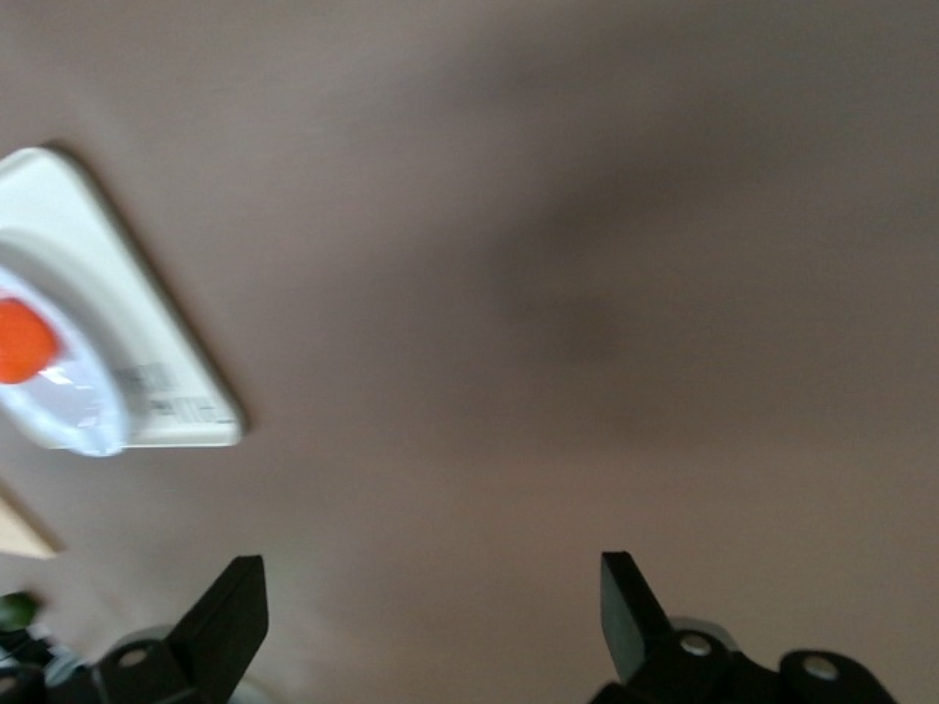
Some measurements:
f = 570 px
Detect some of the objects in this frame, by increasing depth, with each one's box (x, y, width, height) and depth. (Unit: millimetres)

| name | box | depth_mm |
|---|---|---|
| orange round object | [0, 299, 59, 85] | 494 |
| white kitchen scale | [0, 148, 242, 308] | 530 |

